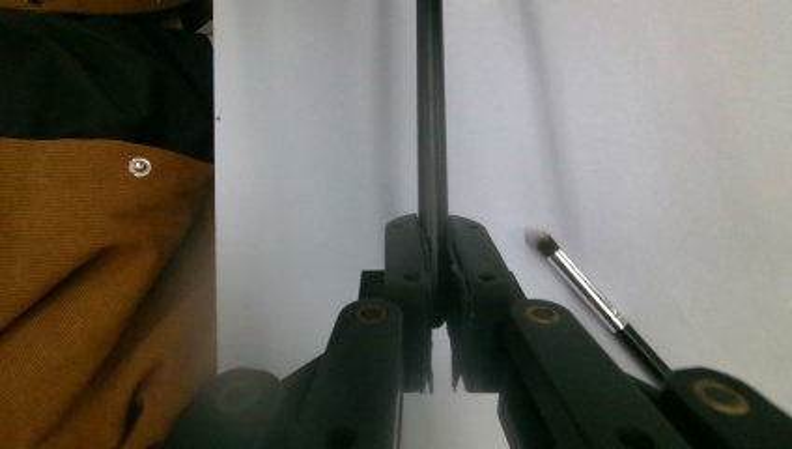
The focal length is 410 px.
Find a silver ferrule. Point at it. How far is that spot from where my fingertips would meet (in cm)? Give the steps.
Where the fingertips would meet: pixel (427, 247), depth ≈ 11.2 cm
Silver ferrule: pixel (565, 266), depth ≈ 17.5 cm
Ahead = object depth − fingertip depth = 17.5 − 11.2 = 6.3 cm
Right of the fingertips ≈ 6.4 cm
Down from the fingertips ≈ 1.2 cm
Straight-line distance = √(ahead² + right² + down²) = √(6.3² + 6.4² + 1.2²) = 9.1 cm
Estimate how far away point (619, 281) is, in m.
0.175
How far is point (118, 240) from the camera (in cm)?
21.0
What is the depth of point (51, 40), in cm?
25.2
